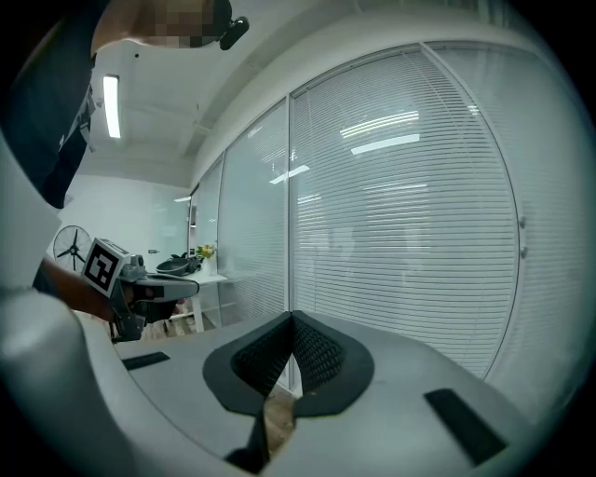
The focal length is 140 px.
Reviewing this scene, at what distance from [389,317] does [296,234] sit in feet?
1.852

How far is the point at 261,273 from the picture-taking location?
0.910 meters

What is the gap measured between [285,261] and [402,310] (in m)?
0.591

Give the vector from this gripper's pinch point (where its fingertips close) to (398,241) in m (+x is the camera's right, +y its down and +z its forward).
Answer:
(0.368, -0.037, 0.345)

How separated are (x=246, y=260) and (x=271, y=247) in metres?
0.301

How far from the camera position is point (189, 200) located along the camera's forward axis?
2174 millimetres

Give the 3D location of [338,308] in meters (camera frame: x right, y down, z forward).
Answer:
(0.176, 0.319, 0.577)

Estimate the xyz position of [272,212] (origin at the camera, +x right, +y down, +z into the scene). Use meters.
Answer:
(-0.164, -0.152, 0.851)

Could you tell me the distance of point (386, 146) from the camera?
463 mm

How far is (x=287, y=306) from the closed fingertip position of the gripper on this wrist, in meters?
0.720

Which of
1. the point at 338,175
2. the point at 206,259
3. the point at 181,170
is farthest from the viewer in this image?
the point at 181,170

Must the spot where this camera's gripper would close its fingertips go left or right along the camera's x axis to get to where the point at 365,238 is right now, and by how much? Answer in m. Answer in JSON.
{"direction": "right", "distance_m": 0.269}

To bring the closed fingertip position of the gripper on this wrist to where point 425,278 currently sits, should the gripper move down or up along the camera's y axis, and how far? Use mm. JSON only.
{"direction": "down", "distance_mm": 89}

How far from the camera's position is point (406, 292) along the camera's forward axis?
42.0 cm

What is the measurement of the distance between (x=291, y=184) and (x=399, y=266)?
65.5cm

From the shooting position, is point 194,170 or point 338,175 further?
point 194,170

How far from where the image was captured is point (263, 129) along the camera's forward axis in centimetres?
94.3

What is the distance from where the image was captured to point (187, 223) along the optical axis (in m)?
2.185

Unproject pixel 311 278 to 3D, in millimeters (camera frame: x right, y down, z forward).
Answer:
(61, 198, 668)

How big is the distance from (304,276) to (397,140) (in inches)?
29.28

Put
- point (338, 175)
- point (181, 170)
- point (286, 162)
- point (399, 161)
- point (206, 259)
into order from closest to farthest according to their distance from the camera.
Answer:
1. point (399, 161)
2. point (338, 175)
3. point (286, 162)
4. point (206, 259)
5. point (181, 170)

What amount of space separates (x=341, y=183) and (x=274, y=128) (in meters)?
0.719

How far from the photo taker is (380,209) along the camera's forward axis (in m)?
0.491

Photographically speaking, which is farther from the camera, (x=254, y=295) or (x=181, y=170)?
(x=181, y=170)

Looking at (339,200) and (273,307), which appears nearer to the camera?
(339,200)

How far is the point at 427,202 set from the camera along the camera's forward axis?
385mm

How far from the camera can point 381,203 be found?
0.489 m
